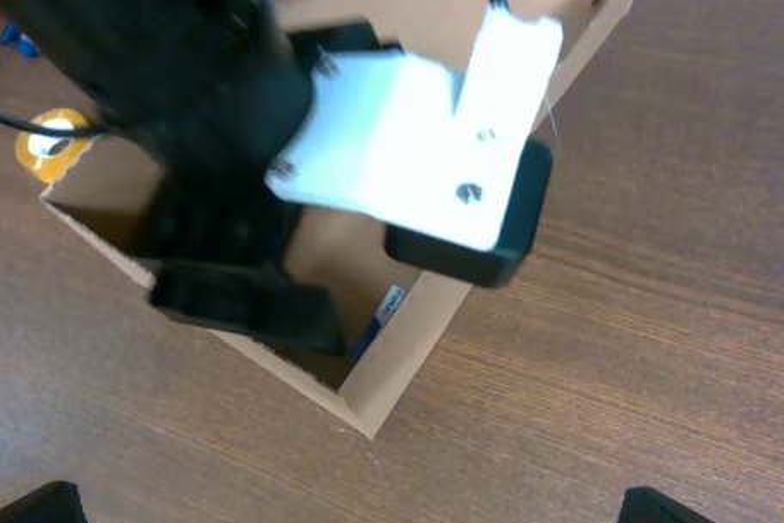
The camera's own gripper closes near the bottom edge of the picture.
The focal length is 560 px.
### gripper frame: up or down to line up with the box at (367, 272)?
Down

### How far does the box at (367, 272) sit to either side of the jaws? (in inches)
Right by 0.3 inches

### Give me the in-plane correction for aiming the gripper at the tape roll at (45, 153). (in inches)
Left by 8.9 inches, then up by 0.2 inches

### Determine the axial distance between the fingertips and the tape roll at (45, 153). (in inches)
13.3 inches

